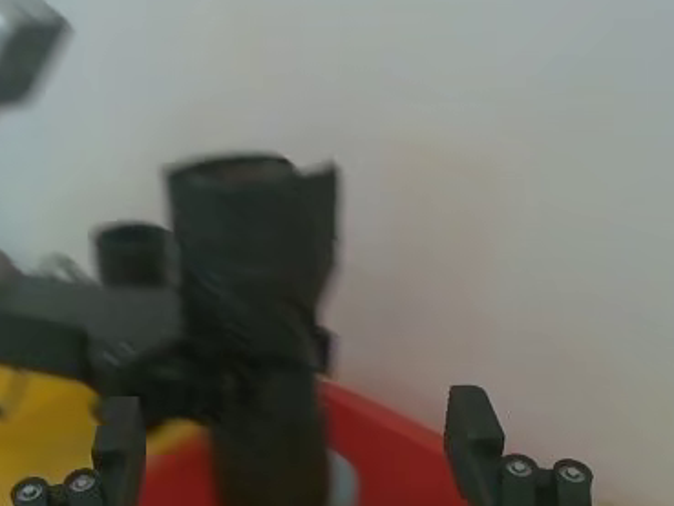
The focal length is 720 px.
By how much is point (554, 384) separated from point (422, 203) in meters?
0.124

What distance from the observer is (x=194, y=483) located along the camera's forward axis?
0.398m

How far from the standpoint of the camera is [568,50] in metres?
0.347

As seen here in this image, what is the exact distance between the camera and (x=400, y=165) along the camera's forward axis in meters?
0.425

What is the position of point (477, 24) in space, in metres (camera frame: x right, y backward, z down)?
(0.069, -0.371, -0.114)

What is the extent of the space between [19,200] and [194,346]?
0.589m

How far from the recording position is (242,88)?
0.486 metres

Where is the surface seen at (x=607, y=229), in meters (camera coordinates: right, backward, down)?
(0.128, -0.358, -0.011)

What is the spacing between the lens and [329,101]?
44.4 centimetres

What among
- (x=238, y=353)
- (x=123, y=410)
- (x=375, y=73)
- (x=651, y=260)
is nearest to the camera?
(x=123, y=410)

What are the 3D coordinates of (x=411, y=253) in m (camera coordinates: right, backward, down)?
(0.044, -0.439, 0.000)

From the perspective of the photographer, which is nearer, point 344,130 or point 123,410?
point 123,410

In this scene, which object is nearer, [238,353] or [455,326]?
[238,353]

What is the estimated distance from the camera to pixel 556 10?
0.346 m

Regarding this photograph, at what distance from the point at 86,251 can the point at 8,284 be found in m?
0.416

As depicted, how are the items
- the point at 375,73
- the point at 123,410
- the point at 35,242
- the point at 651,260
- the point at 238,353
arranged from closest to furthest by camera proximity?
the point at 123,410 → the point at 238,353 → the point at 651,260 → the point at 375,73 → the point at 35,242

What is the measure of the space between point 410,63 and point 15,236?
0.577m

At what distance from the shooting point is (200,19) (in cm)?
49.2

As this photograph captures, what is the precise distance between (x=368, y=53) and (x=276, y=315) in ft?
0.715

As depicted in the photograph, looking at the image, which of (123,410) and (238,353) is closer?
(123,410)

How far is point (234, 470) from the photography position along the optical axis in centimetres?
28.3

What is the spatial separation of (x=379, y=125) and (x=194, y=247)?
0.694 feet

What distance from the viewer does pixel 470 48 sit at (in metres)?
0.377
